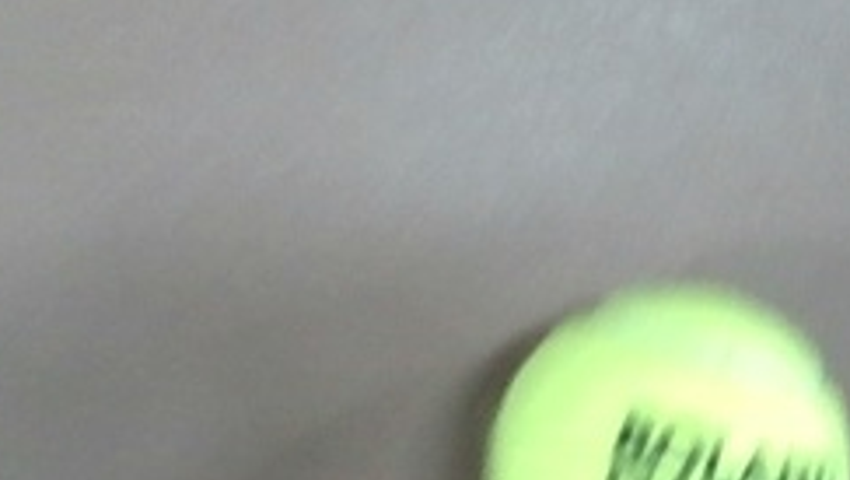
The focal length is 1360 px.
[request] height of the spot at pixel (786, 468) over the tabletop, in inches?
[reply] ~1.8 inches
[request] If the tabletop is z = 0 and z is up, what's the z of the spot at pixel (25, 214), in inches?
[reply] ~0.0 inches
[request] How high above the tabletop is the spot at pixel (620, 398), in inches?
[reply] ~1.8 inches
